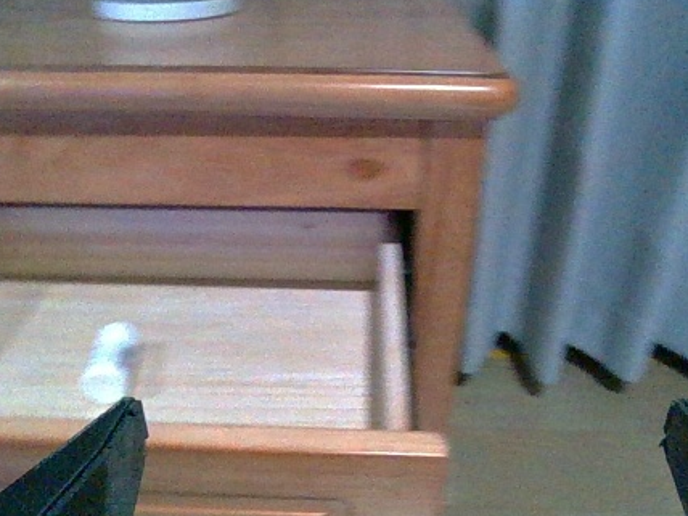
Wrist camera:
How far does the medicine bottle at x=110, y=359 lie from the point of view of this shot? 43.2 centimeters.
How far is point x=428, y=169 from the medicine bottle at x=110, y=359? 24.9 centimeters.
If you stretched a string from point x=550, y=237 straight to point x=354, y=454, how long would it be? 62.1 centimeters.
